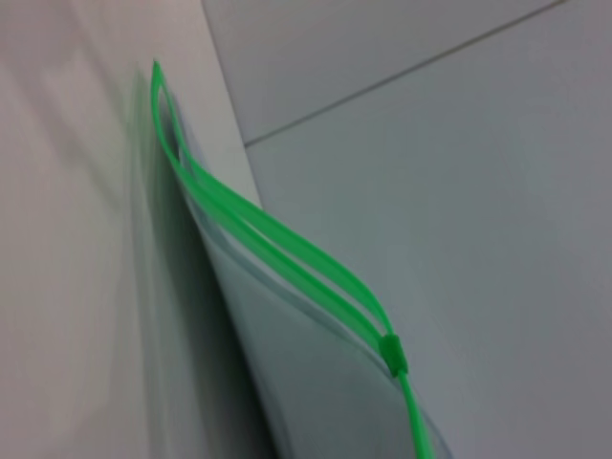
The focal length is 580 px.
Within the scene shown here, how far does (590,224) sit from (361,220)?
0.186 meters

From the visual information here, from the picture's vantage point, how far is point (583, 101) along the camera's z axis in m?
0.496

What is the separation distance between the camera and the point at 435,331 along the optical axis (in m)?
0.484

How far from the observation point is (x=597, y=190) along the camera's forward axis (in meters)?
0.470

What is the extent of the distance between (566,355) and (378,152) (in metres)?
0.232

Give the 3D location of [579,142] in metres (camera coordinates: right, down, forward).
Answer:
(0.223, -0.073, 0.487)

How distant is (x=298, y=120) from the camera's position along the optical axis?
0.561 meters

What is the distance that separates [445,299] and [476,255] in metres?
0.046

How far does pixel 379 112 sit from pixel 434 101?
5.1 centimetres

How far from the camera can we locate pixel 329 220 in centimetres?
53.3

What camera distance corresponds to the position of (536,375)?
45.5 centimetres

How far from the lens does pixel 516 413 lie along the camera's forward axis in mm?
454

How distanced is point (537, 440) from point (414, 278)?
15.5 centimetres

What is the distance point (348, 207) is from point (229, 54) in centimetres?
20.5

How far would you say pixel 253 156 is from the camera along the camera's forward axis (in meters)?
0.569

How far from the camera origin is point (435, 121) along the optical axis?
1.727 feet

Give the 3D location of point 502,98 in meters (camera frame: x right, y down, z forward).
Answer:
(0.168, -0.118, 0.517)

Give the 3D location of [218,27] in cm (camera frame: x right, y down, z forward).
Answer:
(-9.6, -20.8, 59.6)
